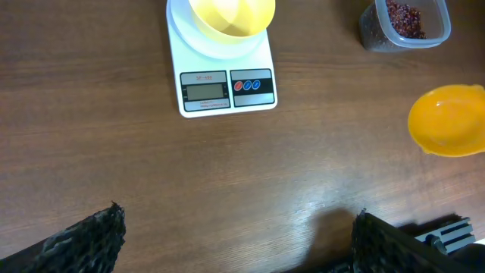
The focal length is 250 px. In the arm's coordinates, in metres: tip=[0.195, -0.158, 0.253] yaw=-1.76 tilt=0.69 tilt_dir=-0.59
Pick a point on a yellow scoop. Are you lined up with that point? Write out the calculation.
Yellow scoop: at (449, 120)
Going straight down, the gripper lands at: (183, 191)
Gap right in the image ≈ 0.221 m
Gap up in the image ≈ 0.072 m
Image right, in the arm's axes = (cos(yaw), sin(yaw)) = (cos(-1.76), sin(-1.76)) = (-0.188, -0.982)
Image up, in the arm's axes = (-sin(yaw), cos(yaw)) = (0.982, -0.188)
Move = gap right × image right + gap up × image up = 0.221 × (-0.188, -0.982) + 0.072 × (0.982, -0.188) = (0.029, -0.231) m
Target = tip + move = (0.195, -0.158) + (0.029, -0.231) = (0.224, -0.389) m
Distance to move = √(0.029² + (-0.231)²) = 0.233 m
Lined up (within 0.02 m)? 0.233 ≥ 0.02, so no
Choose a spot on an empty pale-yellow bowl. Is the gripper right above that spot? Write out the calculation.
Empty pale-yellow bowl: at (230, 15)
Going straight down, the gripper lands at: (183, 191)
Gap right in the image ≈ 0.051 m
Gap up in the image ≈ 0.251 m
Image right, in the arm's axes = (cos(yaw), sin(yaw)) = (cos(-1.76), sin(-1.76)) = (-0.188, -0.982)
Image up, in the arm's axes = (-sin(yaw), cos(yaw)) = (0.982, -0.188)
Move = gap right × image right + gap up × image up = 0.051 × (-0.188, -0.982) + 0.251 × (0.982, -0.188) = (0.237, -0.097) m
Target = tip + move = (0.195, -0.158) + (0.237, -0.097) = (0.432, -0.255) m
Distance to move = √(0.237² + (-0.097)²) = 0.256 m
Lined up (within 0.02 m)? 0.256 ≥ 0.02, so no
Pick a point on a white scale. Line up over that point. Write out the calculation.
White scale: at (220, 64)
Going straight down, the gripper lands at: (183, 191)
Gap right in the image ≈ 0.041 m
Gap up in the image ≈ 0.183 m
Image right, in the arm's axes = (cos(yaw), sin(yaw)) = (cos(-1.76), sin(-1.76)) = (-0.188, -0.982)
Image up, in the arm's axes = (-sin(yaw), cos(yaw)) = (0.982, -0.188)
Move = gap right × image right + gap up × image up = 0.041 × (-0.188, -0.982) + 0.183 × (0.982, -0.188) = (0.172, -0.075) m
Target = tip + move = (0.195, -0.158) + (0.172, -0.075) = (0.367, -0.233) m
Distance to move = √(0.172² + (-0.075)²) = 0.188 m
Lined up before moving (within 0.02 m)? 0.188 ≥ 0.02, so no
